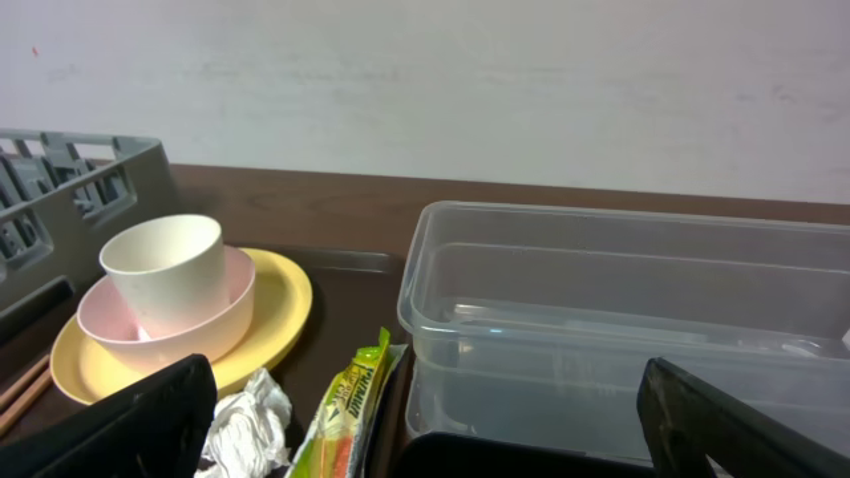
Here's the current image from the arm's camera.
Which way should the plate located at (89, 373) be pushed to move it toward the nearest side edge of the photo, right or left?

Left.

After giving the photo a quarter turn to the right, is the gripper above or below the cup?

Below.

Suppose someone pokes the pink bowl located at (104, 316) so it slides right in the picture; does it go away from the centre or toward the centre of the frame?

Toward the centre.

